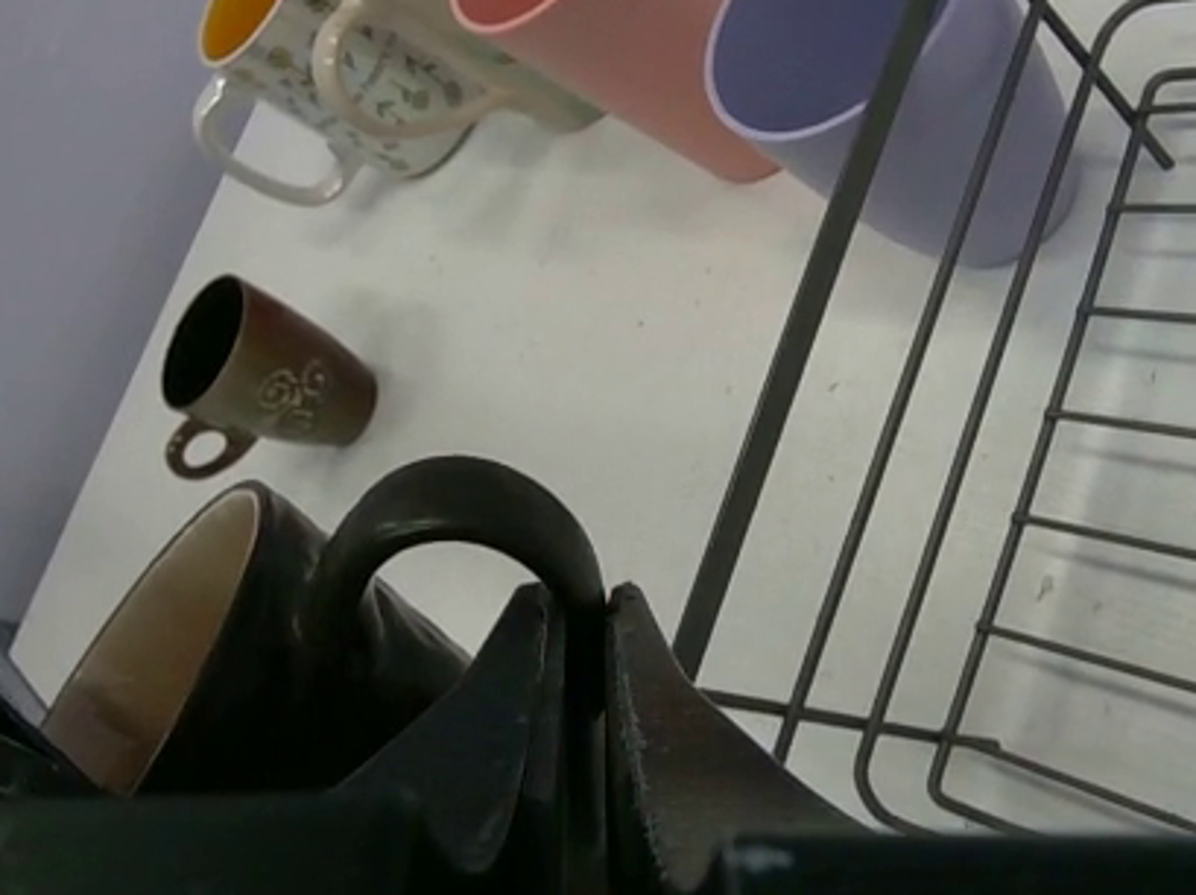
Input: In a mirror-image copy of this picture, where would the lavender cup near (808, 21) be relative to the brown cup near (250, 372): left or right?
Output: Left
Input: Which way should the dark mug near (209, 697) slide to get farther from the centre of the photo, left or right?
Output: Left
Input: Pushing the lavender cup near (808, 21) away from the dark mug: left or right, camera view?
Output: Right
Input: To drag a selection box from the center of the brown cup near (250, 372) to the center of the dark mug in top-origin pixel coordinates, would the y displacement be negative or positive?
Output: Positive
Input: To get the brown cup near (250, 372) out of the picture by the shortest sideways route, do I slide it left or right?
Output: Left
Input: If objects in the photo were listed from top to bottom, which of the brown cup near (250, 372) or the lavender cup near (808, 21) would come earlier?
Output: The lavender cup
